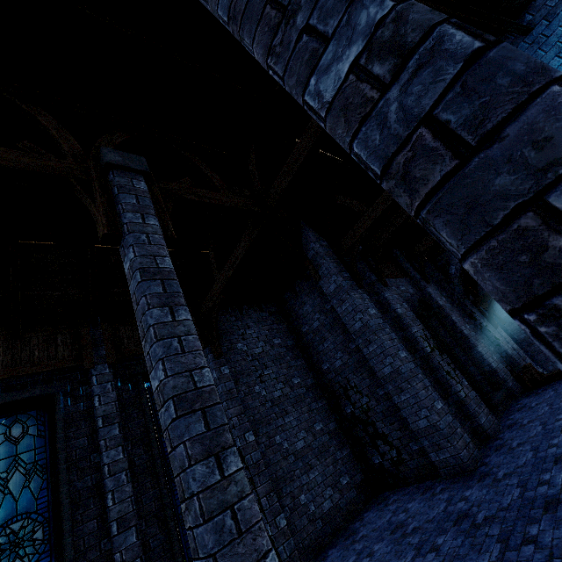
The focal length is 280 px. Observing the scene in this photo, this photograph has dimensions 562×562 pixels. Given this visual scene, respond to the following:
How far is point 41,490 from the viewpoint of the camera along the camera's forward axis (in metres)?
5.38

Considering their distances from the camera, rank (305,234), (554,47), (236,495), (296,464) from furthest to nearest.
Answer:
1. (305,234)
2. (296,464)
3. (554,47)
4. (236,495)

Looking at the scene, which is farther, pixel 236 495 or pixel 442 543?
pixel 442 543

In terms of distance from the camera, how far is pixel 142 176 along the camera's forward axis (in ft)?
15.2

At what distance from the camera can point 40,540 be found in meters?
5.00

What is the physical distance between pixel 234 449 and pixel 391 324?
26.0 feet

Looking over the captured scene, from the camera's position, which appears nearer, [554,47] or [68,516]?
[68,516]

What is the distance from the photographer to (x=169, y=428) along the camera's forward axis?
104 inches

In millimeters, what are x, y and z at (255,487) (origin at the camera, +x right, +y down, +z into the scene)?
(-637, 5085, 6910)

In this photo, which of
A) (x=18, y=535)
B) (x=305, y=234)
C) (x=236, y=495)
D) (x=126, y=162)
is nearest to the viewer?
(x=236, y=495)

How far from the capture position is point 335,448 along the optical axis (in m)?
8.74

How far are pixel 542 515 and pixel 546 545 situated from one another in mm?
704

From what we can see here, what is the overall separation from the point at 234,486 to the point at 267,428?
6096 millimetres

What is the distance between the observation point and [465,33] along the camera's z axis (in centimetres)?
84

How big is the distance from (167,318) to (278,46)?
269cm

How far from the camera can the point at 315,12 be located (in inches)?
48.3

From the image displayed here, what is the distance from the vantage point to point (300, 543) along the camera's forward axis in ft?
21.7

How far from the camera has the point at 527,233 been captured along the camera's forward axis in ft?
2.38

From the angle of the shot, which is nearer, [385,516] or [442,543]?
[442,543]

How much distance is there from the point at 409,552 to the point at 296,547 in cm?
296

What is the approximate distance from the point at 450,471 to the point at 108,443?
7860 mm

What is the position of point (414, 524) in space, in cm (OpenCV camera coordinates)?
(267, 488, 563)

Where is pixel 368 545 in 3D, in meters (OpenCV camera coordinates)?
(1.80, 5.47, 5.80)
